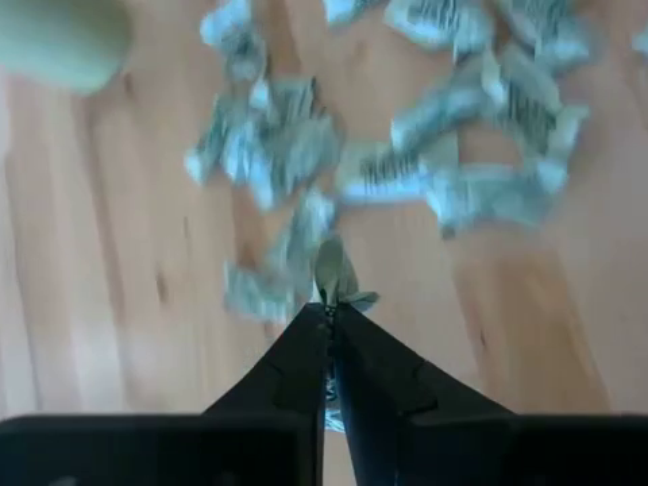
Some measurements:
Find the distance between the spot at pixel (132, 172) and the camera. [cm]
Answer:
28.8 cm.
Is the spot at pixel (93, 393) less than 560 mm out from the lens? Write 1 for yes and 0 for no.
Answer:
1
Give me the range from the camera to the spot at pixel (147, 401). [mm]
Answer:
268 mm.
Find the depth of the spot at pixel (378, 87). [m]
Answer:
0.225 m.
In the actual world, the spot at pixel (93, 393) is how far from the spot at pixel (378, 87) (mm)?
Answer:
268 mm.
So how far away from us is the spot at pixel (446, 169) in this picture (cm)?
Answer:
20.2 cm.
